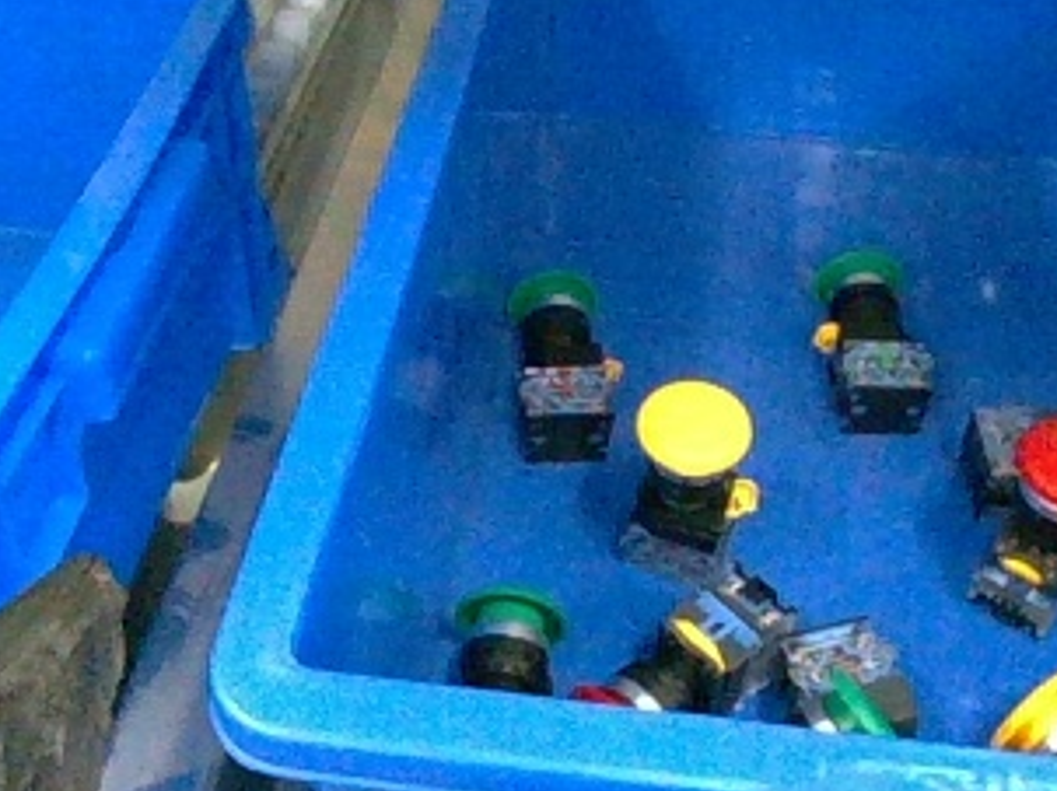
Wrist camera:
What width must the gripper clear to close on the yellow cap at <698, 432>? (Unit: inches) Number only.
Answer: 1.6
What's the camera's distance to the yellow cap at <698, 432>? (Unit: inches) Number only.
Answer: 19.9
